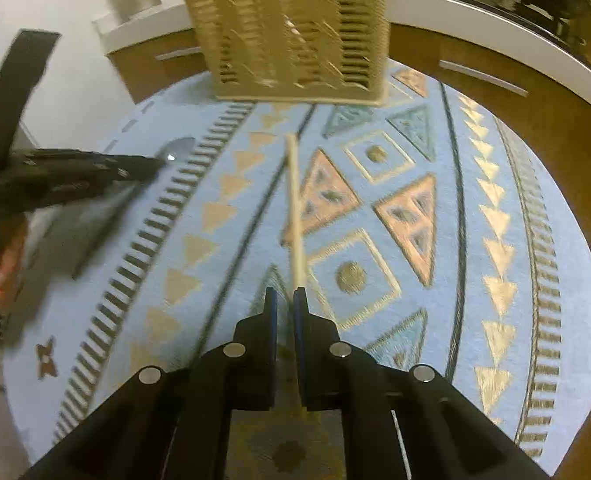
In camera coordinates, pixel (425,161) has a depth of 19 centimetres.
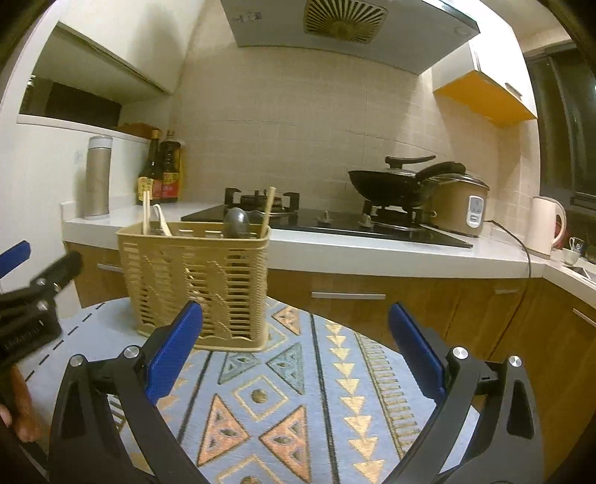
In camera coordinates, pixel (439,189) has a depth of 81 centimetres.
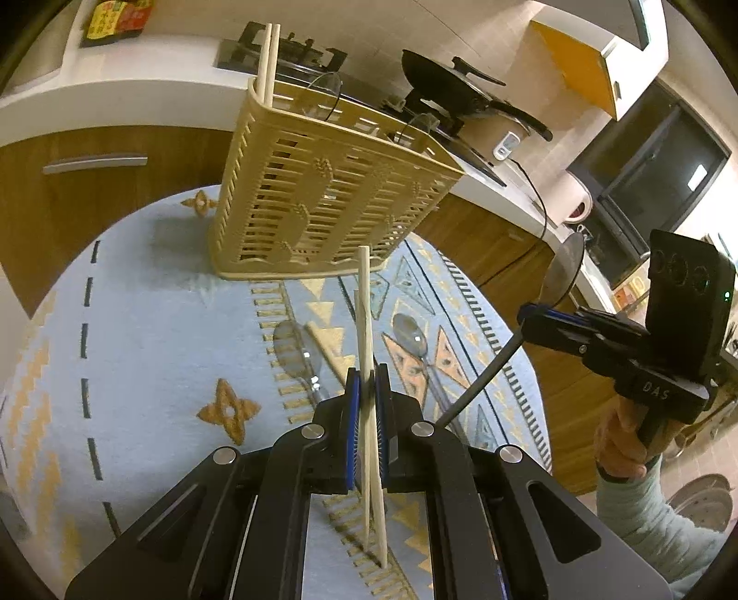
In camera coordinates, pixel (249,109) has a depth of 12 centimetres.
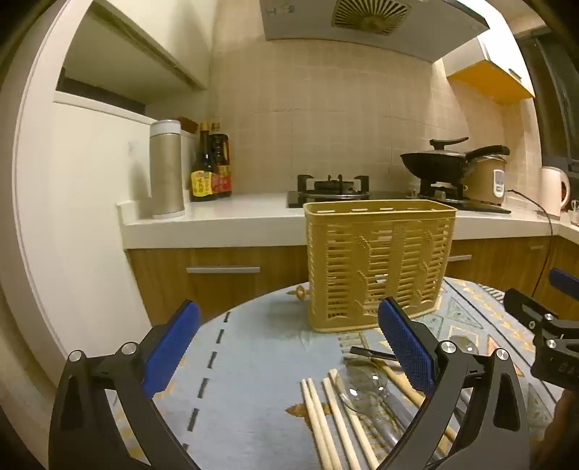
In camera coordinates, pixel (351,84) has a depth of 80 centimetres.
